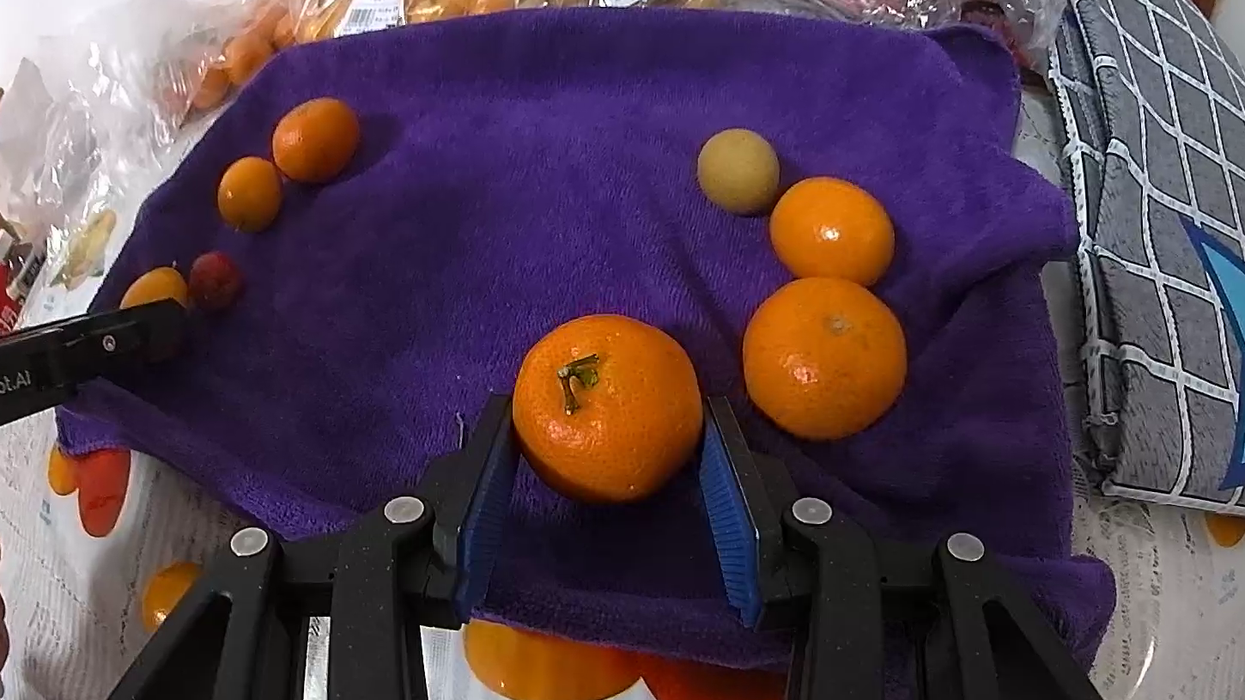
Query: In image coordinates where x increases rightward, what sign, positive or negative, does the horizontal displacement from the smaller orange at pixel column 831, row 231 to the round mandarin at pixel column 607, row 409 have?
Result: Negative.
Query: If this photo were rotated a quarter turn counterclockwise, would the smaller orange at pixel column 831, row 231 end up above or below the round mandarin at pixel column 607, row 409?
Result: Above.
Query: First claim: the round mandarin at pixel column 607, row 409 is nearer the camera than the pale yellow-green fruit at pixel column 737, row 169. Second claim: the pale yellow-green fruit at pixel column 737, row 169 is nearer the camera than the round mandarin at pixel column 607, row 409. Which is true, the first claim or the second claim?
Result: The first claim.
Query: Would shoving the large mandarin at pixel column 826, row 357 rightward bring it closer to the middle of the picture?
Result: No.
